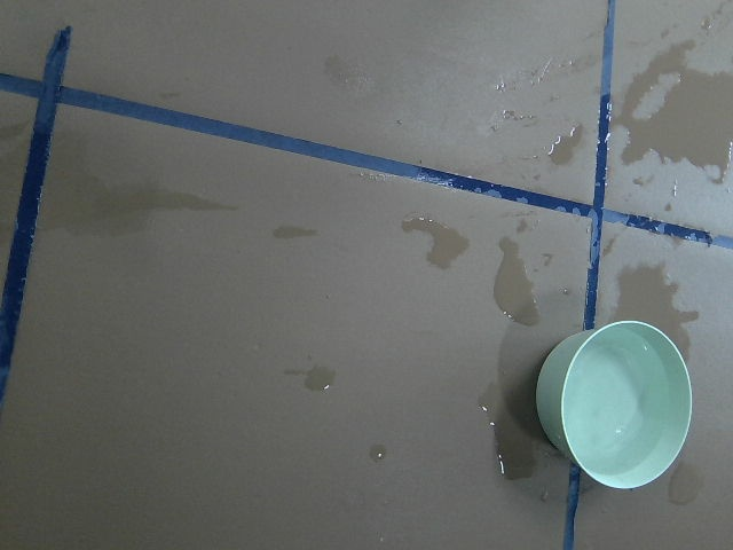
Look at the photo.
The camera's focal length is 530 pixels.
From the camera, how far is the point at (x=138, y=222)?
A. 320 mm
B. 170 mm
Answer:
A. 320 mm
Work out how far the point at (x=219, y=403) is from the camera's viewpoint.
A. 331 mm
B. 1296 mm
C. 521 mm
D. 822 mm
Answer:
A. 331 mm
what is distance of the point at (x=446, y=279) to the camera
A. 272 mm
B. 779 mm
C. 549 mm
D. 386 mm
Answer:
D. 386 mm
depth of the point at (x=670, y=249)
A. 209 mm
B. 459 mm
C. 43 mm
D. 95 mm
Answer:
B. 459 mm
